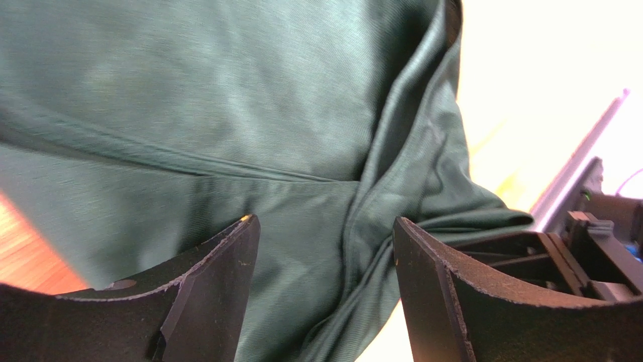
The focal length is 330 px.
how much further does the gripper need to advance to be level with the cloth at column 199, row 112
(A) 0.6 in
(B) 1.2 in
B
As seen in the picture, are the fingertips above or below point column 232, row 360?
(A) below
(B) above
B
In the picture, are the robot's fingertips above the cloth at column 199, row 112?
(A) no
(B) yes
A
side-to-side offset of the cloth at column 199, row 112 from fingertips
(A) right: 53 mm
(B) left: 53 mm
B
